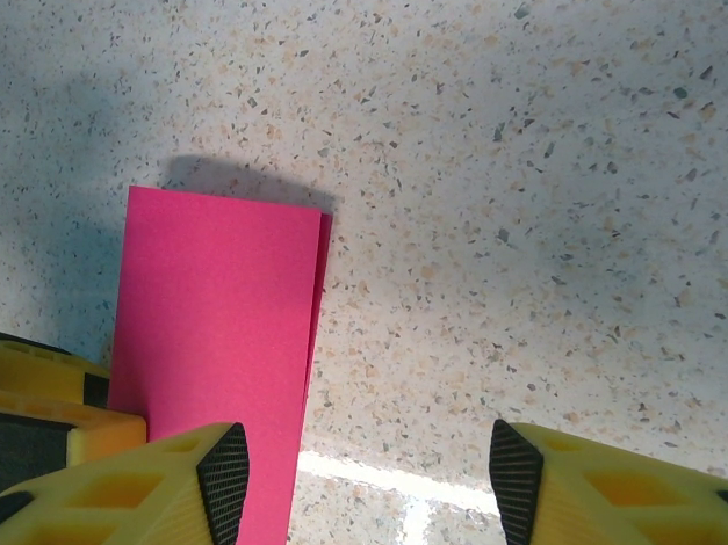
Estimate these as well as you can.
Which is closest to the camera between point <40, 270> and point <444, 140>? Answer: Point <444, 140>, it seems.
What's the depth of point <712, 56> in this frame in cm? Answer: Point <712, 56> sits about 11.9cm away.
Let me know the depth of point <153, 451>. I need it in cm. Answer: Somewhere near 7.6cm.
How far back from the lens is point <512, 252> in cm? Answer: Close to 14.0cm.
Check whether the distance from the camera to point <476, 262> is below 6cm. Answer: Nope
